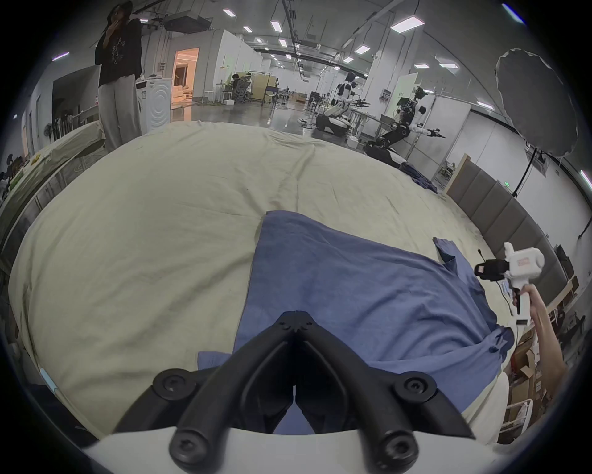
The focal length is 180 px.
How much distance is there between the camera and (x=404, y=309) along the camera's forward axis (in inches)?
8.60

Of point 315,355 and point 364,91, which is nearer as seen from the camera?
point 315,355

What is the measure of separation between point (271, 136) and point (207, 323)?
0.752 metres

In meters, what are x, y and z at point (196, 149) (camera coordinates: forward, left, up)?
(0.448, 0.312, 0.277)

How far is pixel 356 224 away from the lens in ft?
1.154

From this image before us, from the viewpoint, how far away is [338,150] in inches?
31.22

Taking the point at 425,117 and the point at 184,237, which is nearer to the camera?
the point at 184,237

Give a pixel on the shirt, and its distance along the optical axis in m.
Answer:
[352,288], 0.231 m

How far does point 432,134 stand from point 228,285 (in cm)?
299.2

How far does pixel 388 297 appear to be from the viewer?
0.229 metres

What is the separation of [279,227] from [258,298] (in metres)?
0.122

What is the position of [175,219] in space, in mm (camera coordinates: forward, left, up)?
(243, 199, 30)

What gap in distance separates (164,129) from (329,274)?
38.05 inches

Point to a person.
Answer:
[118, 79]

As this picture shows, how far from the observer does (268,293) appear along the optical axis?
0.198 m

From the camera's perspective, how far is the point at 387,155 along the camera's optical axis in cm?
213.2

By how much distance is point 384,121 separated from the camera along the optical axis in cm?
270.8

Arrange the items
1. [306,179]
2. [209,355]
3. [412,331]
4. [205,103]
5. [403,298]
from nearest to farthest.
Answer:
[209,355]
[412,331]
[403,298]
[306,179]
[205,103]

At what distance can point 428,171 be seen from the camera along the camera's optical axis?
89.97 inches
